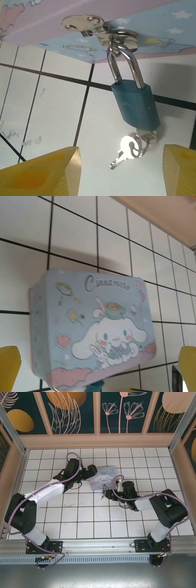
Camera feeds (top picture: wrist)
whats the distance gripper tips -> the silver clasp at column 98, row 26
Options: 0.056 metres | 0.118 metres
0.056 metres
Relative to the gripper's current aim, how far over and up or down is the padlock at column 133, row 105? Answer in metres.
right by 0.006 metres, up by 0.011 metres
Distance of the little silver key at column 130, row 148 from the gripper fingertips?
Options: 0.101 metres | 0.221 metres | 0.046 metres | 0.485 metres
0.046 metres
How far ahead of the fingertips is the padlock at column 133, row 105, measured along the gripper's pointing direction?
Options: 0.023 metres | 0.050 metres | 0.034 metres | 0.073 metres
0.023 metres
